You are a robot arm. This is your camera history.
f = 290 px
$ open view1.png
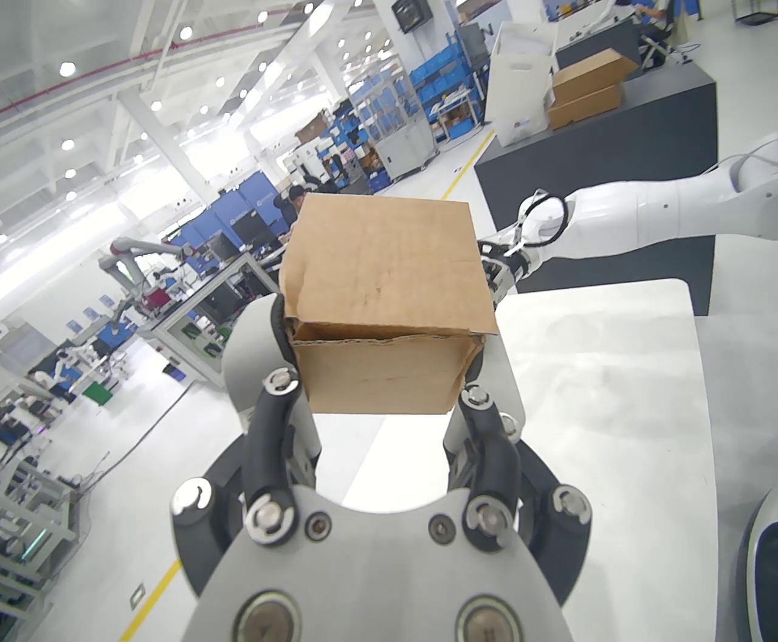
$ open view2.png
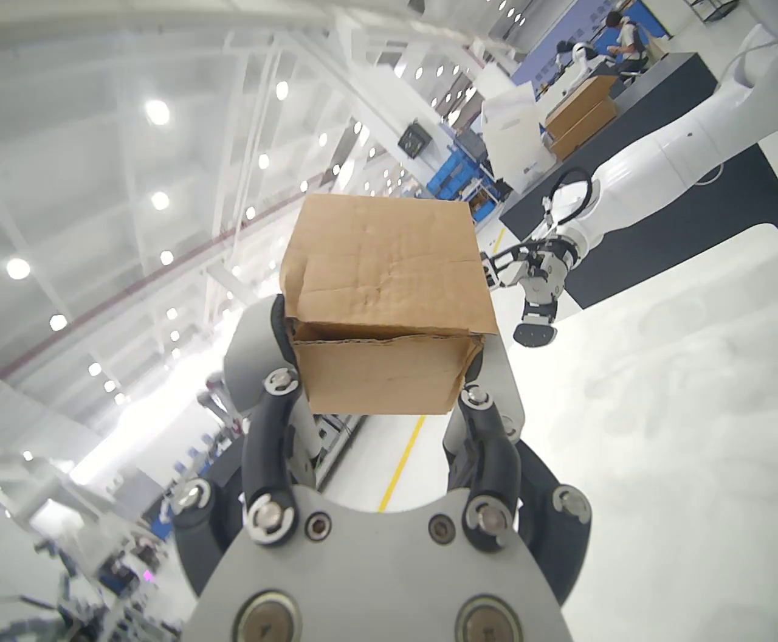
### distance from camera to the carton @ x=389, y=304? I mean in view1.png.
10.4 centimeters

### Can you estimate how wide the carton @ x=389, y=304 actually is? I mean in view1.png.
7.6 centimeters

